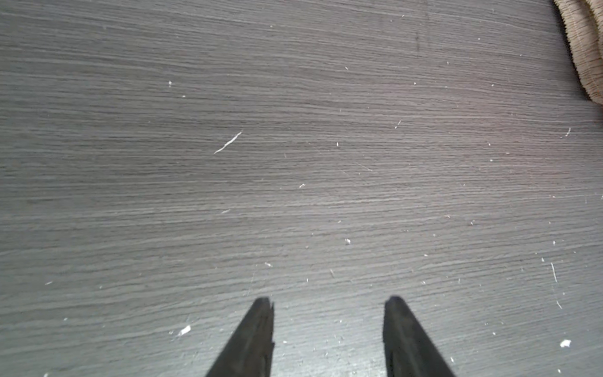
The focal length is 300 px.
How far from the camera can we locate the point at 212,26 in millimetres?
226

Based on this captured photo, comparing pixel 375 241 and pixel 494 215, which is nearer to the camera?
pixel 375 241

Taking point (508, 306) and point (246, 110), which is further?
point (508, 306)

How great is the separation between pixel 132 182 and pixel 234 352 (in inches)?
6.66

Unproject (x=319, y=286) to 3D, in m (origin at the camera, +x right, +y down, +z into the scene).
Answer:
(0.015, 0.066, 0.230)

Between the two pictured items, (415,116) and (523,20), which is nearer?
(415,116)

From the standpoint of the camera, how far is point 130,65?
21.3cm

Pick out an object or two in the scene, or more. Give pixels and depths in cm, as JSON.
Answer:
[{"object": "bare grey wood-grain table", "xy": [213, 77], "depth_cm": 22.3}]

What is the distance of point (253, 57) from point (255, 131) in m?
0.057

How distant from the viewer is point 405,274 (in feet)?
0.803

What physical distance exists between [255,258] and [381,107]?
0.506 feet

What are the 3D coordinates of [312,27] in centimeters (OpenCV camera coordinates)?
(1.0, -13.1, 24.2)

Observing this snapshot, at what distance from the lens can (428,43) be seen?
0.265 m

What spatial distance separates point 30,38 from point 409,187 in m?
0.293

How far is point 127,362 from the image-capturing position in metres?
0.204

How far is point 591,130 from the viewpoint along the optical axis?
302 millimetres

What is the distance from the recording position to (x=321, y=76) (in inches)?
9.49

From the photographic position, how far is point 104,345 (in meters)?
0.202
